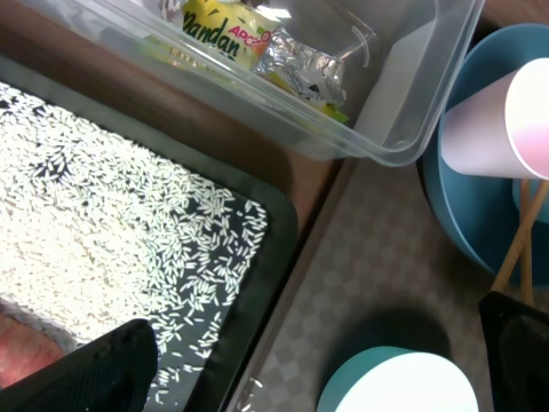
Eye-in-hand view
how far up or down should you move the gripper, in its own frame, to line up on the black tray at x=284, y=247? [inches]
Move the gripper 2.6 inches down.
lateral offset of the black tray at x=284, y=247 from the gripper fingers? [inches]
Something like 1.1 inches to the left.
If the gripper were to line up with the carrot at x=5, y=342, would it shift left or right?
Looks like left.
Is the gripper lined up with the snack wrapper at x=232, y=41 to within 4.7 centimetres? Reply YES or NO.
NO
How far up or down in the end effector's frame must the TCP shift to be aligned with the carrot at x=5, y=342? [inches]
Go 2.7 inches down.
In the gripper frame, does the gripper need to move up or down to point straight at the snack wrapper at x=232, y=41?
Shift up.
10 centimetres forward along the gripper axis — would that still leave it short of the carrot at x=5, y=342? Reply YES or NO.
NO
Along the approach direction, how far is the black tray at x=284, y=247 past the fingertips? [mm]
It's 148 millimetres.
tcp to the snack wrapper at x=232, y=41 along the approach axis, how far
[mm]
Approximately 187 millimetres.
